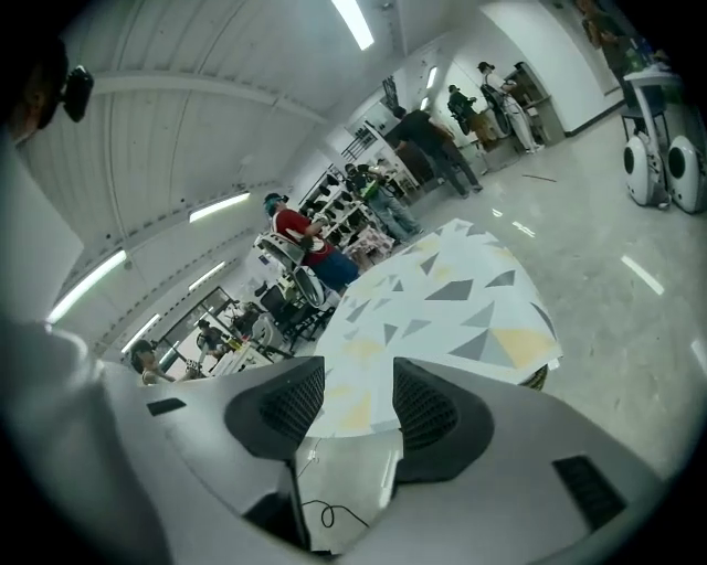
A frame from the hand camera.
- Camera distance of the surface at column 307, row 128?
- Approx. 2.70m
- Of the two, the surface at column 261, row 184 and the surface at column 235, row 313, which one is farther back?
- The surface at column 235, row 313
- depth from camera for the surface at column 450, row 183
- Approx. 2.84m
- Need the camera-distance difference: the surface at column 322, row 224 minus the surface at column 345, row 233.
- Approx. -2.09m
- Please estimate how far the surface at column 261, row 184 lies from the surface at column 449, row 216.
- Approx. 4.05m
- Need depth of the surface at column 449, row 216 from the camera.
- Approx. 2.32m
